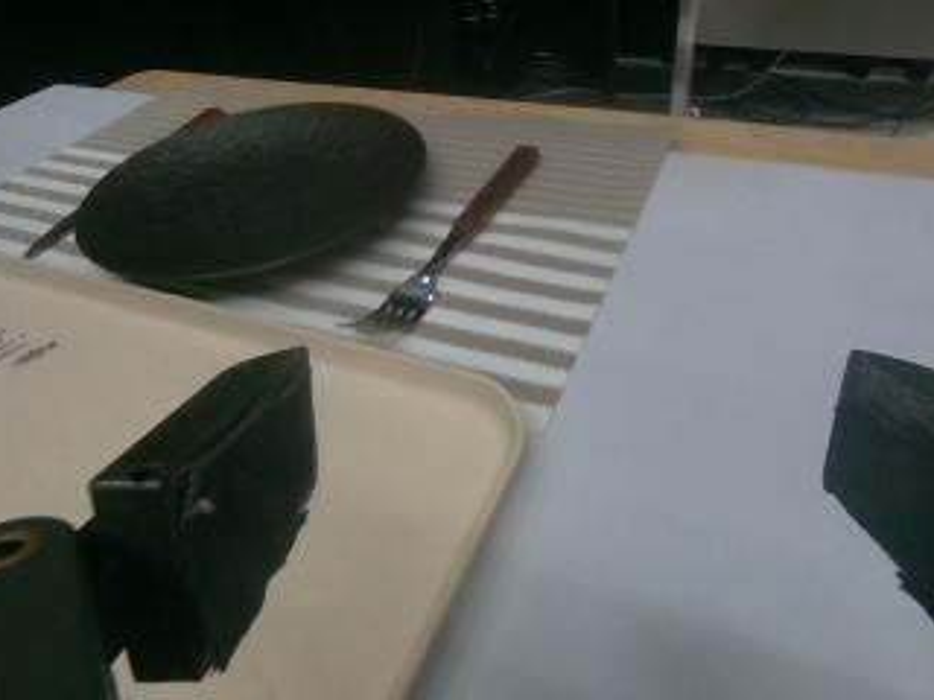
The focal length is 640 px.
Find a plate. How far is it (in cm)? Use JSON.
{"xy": [272, 182], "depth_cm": 41.0}
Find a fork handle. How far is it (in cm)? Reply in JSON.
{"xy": [515, 170], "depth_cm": 39.5}
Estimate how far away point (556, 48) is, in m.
1.90
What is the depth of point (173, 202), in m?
0.40
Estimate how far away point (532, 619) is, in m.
0.20
